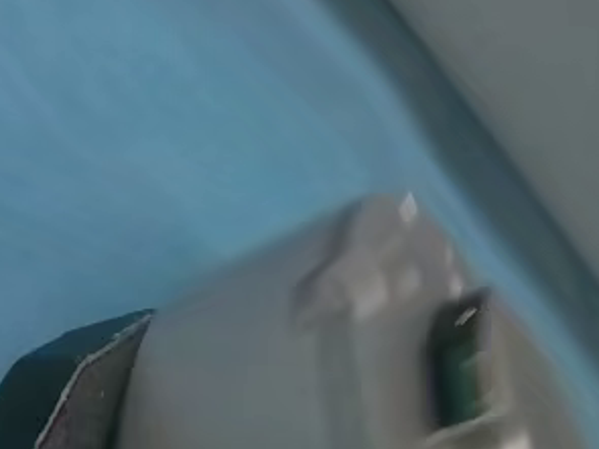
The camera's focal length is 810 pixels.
**Question:** Checking: how far is the spot at (252, 356) from my camera right now in cm? Digits only.
**Answer:** 7.9

**Question:** What is the distance between the camera and the spot at (447, 413) in cm? Digits only.
**Answer:** 7.4

**Question:** I need to know if the spot at (486, 336) is closer than 20 cm to the camera. True or false?
**Answer:** true

**Question:** Distance of the spot at (372, 348) from the lens in cm? Digits only.
**Answer:** 7.5

**Question:** depth from camera for the spot at (388, 421)
Give it in cm. Digits only.
**Answer:** 7.1

**Question:** If I drew a straight line from the spot at (388, 421) to the spot at (447, 413), how long would it be in cm? Digits only.
**Answer:** 0.7

**Question:** Is the spot at (382, 378) nearer than 4 cm to the camera or not? True or false?
**Answer:** false

**Question:** Find the depth of the spot at (289, 360). Give it in cm. Digits only.
**Answer:** 7.6

